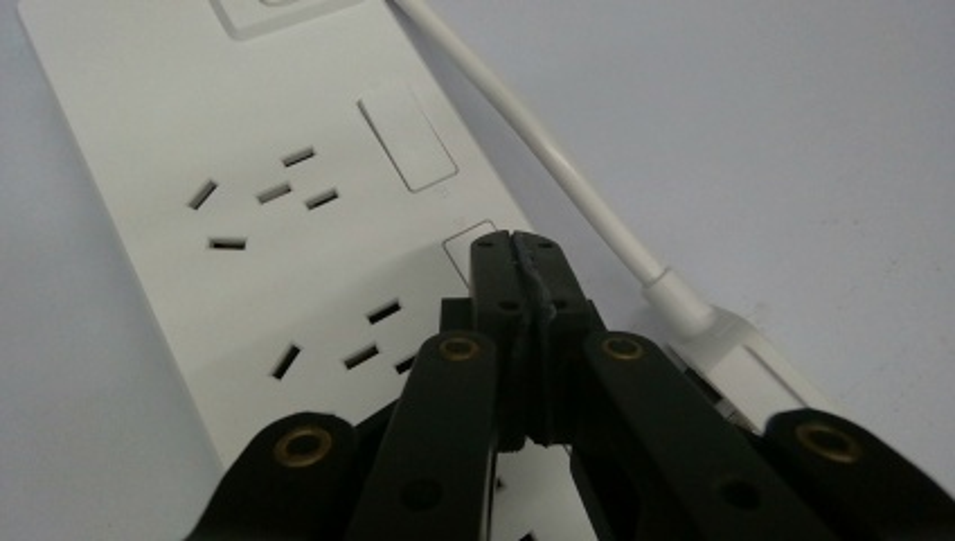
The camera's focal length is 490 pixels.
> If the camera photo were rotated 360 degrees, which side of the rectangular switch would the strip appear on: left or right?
left
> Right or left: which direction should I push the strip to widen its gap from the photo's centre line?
left
